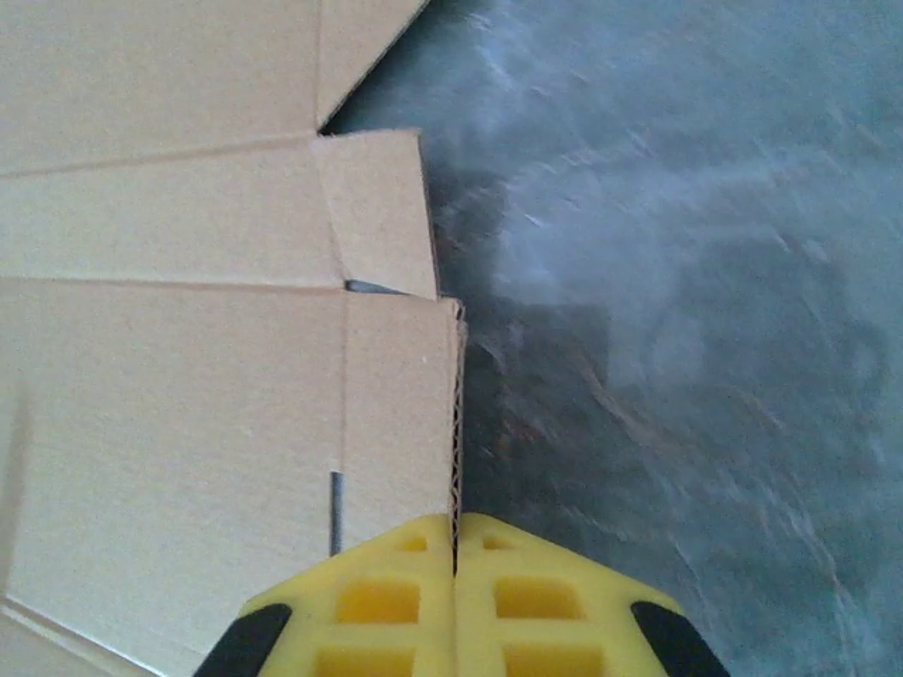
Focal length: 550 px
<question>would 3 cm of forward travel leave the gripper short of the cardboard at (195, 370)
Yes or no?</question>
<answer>Yes</answer>
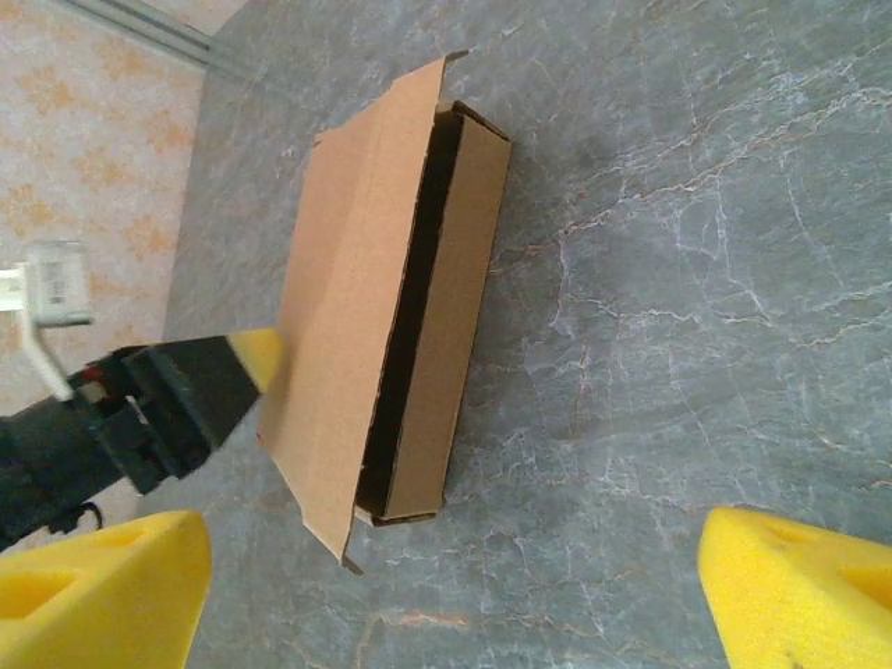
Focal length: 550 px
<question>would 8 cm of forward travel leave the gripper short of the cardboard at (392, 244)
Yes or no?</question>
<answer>Yes</answer>
